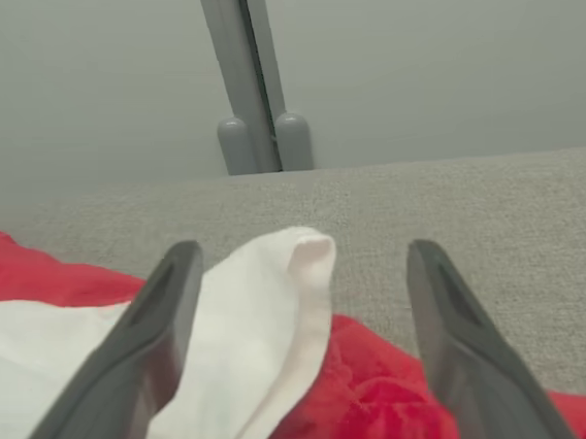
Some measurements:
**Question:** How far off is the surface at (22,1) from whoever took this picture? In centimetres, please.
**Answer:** Around 52.4 cm.

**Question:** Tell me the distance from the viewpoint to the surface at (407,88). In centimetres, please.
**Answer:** Depth: 55.0 cm.

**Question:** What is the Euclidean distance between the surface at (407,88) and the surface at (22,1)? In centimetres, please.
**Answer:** Close to 41.7 cm.

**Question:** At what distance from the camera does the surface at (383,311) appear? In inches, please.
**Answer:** 7.7 in.

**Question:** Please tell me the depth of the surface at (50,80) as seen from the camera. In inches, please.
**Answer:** About 23.0 in.

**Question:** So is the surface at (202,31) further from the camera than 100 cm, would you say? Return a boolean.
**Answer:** false

